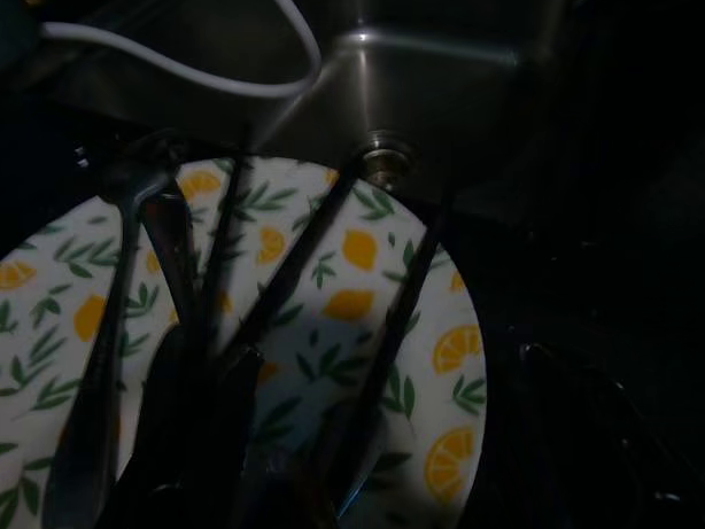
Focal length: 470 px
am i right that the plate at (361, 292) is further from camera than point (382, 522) yes
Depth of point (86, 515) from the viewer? 12.4 centimetres
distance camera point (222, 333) 15.7 centimetres
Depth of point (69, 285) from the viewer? 17.8 centimetres
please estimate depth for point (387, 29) 64.3 centimetres
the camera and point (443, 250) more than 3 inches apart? yes
